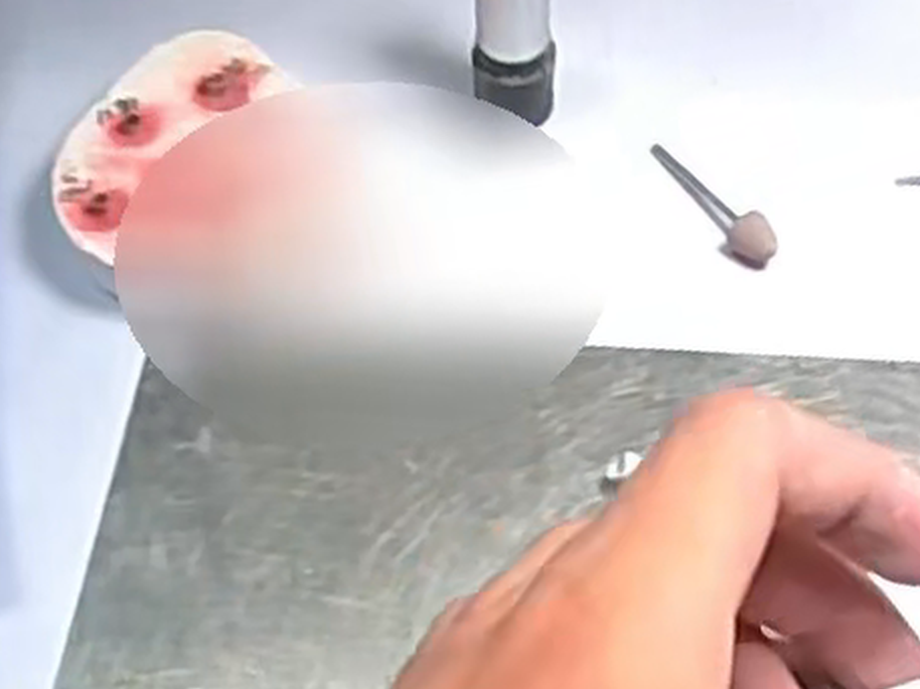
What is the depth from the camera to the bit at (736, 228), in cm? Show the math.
Opposite edges: (660, 145), (756, 269)
Real size parallel to the image plane ≈ 3.4 cm
Size in the image = √((756 - 660)² + (269 - 145)²) = 157 px
Focal length ≈ 1330 px
Depth = focal length · real size / size in the image = 1330 · 3.4 / 157 = 28.8 cm
